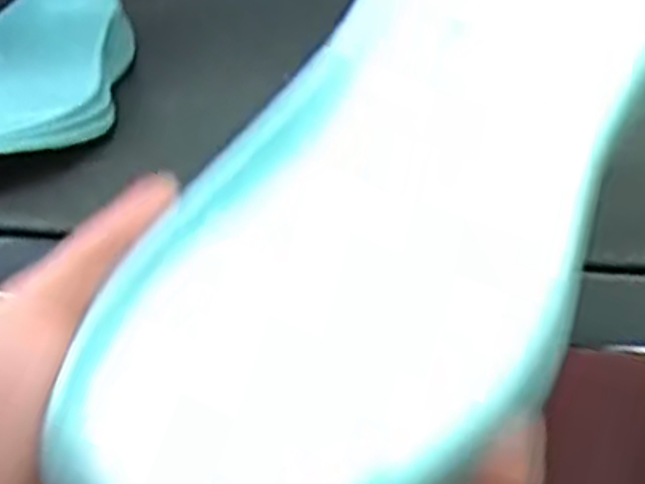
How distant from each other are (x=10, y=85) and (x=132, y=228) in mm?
290

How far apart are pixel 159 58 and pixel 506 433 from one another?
461mm

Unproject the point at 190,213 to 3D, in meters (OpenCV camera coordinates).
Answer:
(-0.030, -0.006, 0.251)

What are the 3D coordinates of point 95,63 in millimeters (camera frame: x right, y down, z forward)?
(-110, -87, 538)

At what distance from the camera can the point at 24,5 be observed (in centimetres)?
59.4

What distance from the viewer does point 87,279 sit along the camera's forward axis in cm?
24.4

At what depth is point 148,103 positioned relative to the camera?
57.7 cm

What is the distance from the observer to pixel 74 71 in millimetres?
529

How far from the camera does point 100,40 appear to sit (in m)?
0.557

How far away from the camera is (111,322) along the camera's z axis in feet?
0.770

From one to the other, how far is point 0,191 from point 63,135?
38mm

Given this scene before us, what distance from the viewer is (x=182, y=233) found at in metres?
0.248

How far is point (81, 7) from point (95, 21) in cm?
2.3

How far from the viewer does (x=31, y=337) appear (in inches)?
9.27

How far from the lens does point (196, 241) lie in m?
0.248

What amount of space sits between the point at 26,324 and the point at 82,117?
0.271 m

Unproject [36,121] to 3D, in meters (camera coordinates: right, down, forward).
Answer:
(-0.121, -0.051, 0.473)

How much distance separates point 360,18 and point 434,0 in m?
0.024
